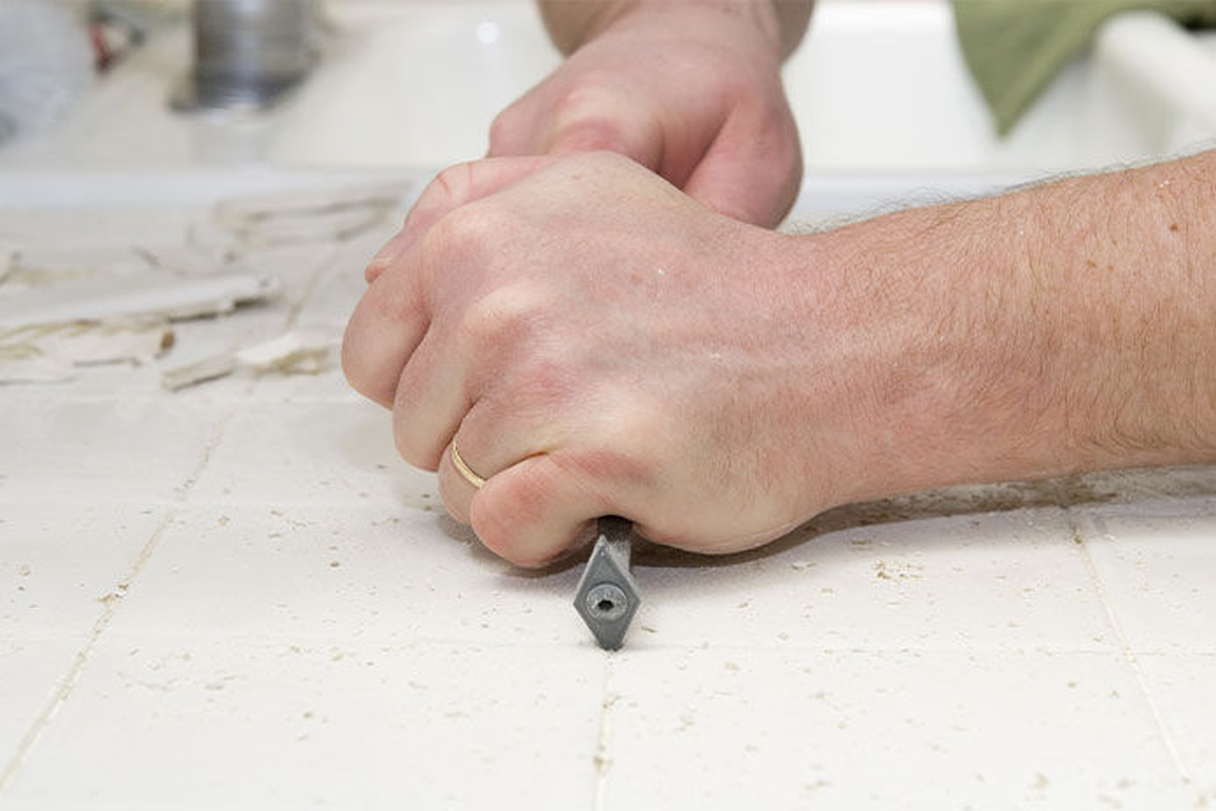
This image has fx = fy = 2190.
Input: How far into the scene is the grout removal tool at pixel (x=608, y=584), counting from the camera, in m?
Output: Close to 0.557 meters.
